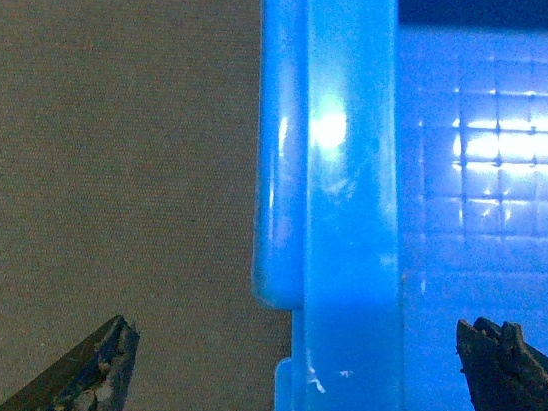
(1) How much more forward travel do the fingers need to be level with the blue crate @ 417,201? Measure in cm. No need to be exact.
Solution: 13 cm
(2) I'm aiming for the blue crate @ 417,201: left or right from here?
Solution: right
